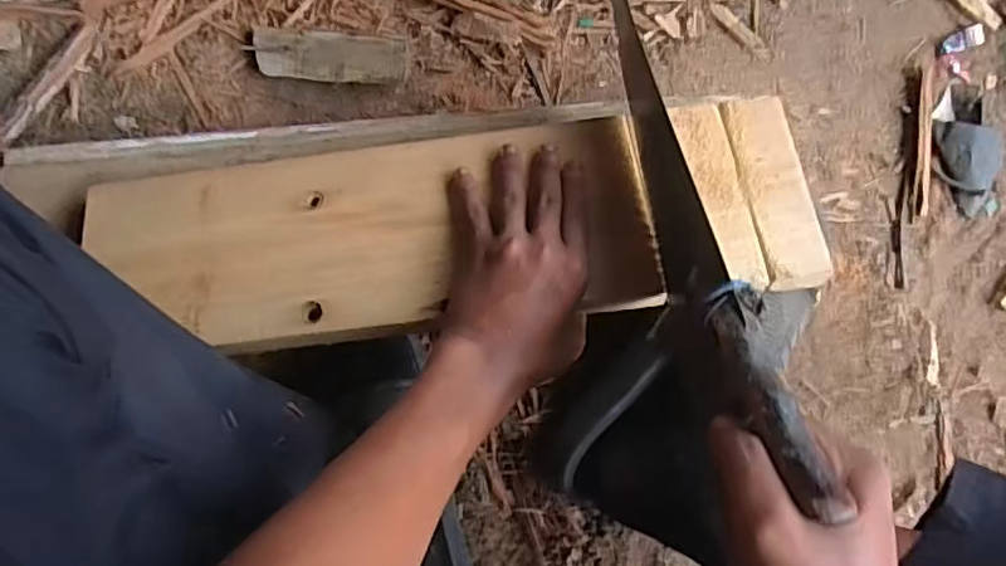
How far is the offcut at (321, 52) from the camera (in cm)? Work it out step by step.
Endpoints: (251, 49), (410, 63)
True size ≈ 12.7 cm
Size in the image = √((410 − 251)² + (63 − 49)²) = 160 px
Focal length ≈ 720 px
Depth = focal length × true size ÷ size in the image = 720 × 12.7 ÷ 160 = 57.1 cm
